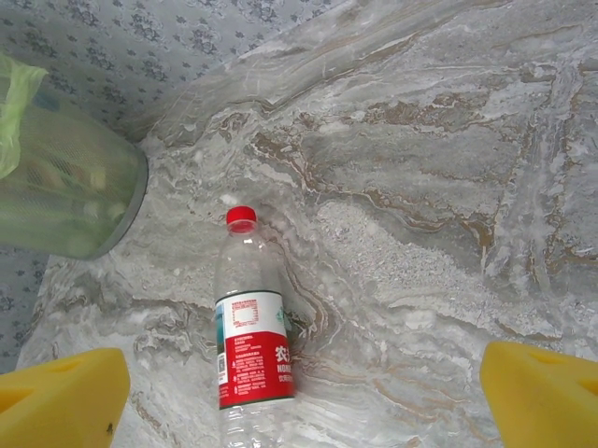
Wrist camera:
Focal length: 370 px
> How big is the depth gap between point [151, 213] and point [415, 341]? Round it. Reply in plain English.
Taking point [415, 341] as the reference, point [151, 213] is farther away by 10 inches.
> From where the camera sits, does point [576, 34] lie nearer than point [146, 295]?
yes
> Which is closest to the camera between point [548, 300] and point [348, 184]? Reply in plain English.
Between point [548, 300] and point [348, 184], the one that comes first in depth is point [548, 300].
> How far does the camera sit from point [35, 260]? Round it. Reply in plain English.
The depth at point [35, 260] is 28 inches.
